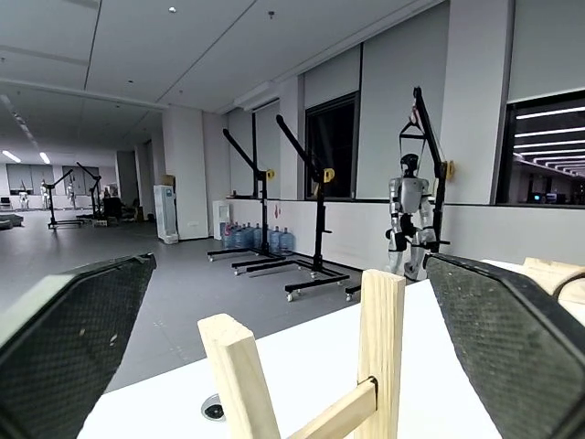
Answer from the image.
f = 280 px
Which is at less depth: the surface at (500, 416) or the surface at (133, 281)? surface at (500, 416)
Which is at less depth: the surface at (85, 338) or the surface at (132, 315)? surface at (85, 338)
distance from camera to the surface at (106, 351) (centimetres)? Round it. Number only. 7
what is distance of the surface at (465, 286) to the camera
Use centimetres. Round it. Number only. 8
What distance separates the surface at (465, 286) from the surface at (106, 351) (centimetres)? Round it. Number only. 10
